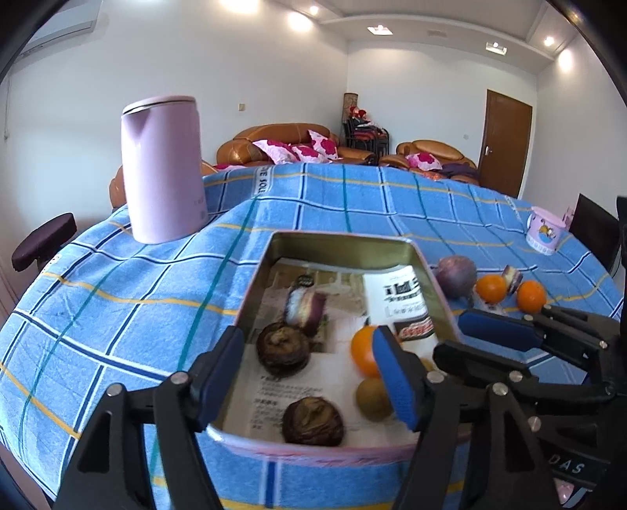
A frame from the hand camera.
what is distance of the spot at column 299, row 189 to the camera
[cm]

Close to 40.4 centimeters.

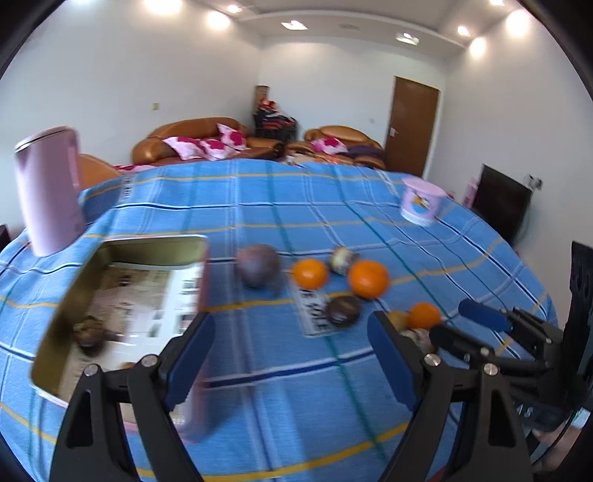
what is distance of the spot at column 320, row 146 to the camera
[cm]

Close to 316.0 centimeters.

